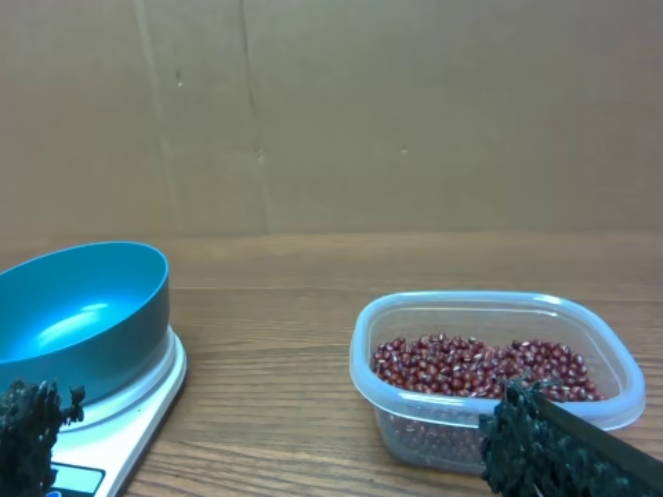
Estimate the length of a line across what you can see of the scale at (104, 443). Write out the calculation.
True size ≈ 5.0 cm
Edge pixels: (92, 402), (152, 438)
Size in pixels = √((152 - 92)² + (438 - 402)²) = 70 px
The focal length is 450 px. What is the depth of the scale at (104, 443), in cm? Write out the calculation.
Distance from the camera = focal length × true size / size in pixels = 450 × 5.0 / 70 = 32.1 cm
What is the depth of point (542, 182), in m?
0.55
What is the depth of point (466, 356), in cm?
30.7
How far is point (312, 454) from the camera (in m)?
0.30
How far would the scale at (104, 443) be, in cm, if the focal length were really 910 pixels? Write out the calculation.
Distance from the camera = focal length × true size / size in pixels = 910 × 5.0 / 70 = 65.0 cm
